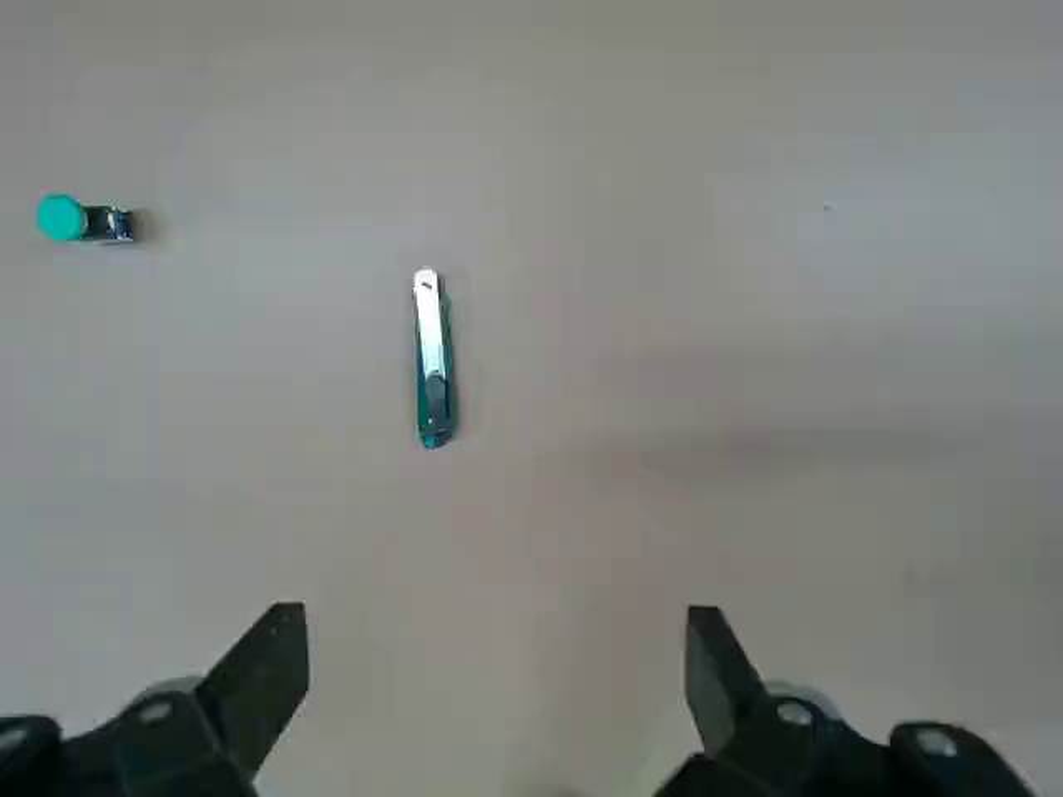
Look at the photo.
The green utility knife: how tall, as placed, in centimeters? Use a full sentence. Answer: In this pose, the height of the green utility knife is 1.7 cm.
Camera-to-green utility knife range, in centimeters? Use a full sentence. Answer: The green utility knife is at a depth of 62.5 cm.
